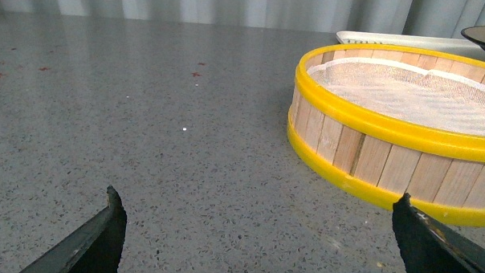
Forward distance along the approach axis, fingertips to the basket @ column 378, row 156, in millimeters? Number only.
110
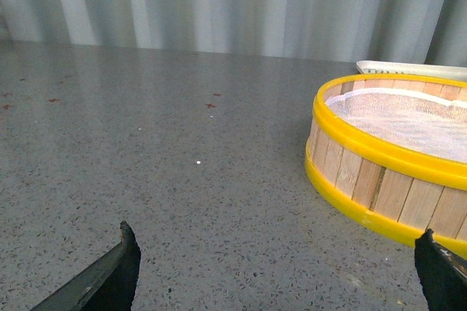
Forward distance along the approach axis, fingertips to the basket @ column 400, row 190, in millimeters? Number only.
108
